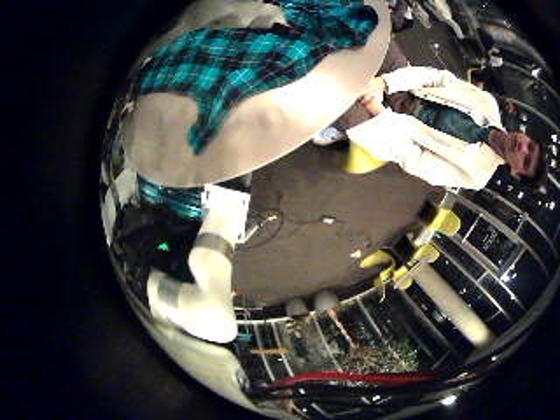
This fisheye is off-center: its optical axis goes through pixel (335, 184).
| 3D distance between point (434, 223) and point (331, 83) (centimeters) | 269.0 |
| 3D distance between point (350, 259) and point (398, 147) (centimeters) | 210.1 |
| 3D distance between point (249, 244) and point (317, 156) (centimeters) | 117.6 |
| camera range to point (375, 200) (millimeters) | 1612 |
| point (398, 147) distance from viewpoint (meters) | 0.506 |
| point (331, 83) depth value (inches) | 9.1 |
